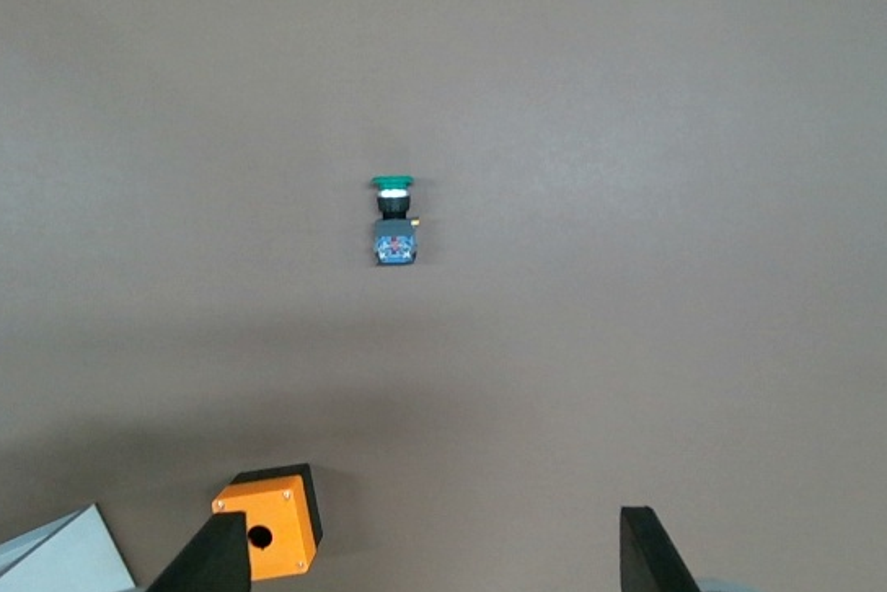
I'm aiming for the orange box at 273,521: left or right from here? Left
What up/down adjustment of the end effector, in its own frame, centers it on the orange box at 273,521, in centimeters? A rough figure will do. Down: 19 cm
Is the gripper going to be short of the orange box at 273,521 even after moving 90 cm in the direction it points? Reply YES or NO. NO
